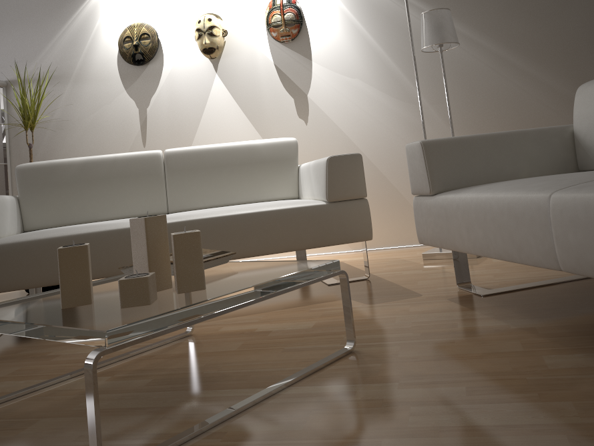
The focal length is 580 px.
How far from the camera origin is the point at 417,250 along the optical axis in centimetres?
356

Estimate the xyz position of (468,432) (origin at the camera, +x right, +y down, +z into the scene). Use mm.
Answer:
(305, 365, 1112)

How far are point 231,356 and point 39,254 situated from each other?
3.40ft

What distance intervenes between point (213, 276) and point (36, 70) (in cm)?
342

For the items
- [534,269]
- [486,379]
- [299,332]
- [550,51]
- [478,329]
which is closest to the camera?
[486,379]

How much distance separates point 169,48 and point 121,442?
3256 millimetres

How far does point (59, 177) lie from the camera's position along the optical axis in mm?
2981

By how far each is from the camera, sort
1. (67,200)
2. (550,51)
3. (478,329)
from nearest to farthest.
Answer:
1. (478,329)
2. (67,200)
3. (550,51)

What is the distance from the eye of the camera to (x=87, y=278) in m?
1.41

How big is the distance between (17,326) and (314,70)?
2.85 metres

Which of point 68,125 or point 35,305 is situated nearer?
point 35,305

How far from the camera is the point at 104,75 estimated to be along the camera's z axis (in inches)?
164

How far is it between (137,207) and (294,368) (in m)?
1.69

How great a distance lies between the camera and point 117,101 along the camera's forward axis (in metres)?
4.15

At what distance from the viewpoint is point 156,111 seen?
161 inches

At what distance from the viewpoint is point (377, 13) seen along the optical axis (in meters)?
3.64

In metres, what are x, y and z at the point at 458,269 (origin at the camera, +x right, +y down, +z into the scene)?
(0.63, 0.18, 2.33)

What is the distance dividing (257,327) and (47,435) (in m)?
0.85

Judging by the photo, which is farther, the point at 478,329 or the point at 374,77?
the point at 374,77

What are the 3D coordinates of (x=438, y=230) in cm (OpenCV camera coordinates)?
(50, 3, 207)

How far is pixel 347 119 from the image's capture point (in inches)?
148

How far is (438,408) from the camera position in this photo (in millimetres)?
1229
